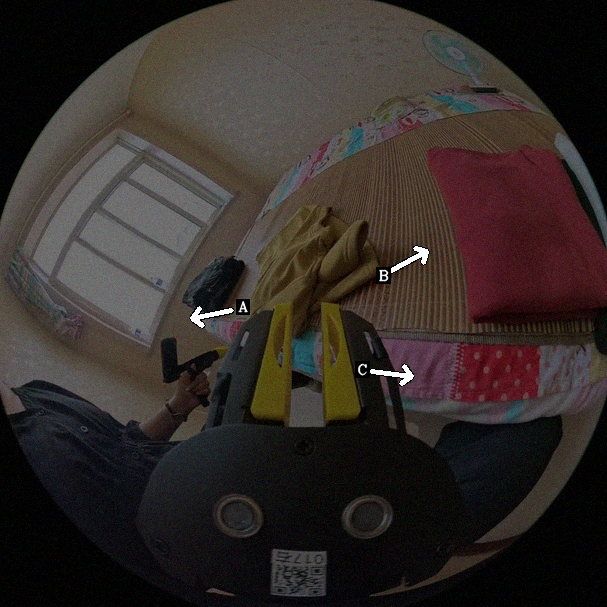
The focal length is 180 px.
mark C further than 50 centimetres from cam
No

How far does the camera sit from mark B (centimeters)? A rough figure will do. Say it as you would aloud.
Twenty-six centimetres

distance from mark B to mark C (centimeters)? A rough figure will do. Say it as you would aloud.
Twenty-two centimetres

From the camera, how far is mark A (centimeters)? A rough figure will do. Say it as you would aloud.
One hundred sixty-one centimetres

